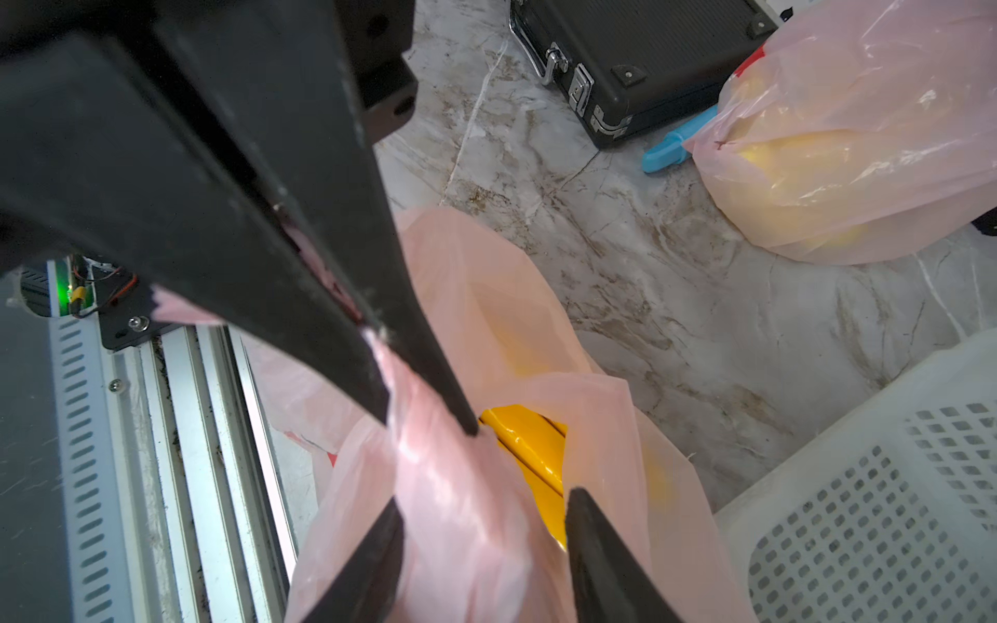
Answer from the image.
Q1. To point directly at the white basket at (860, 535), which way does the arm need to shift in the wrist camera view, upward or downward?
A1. down

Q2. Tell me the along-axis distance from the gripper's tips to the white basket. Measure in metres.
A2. 0.107 meters

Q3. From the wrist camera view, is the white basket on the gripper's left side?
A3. no

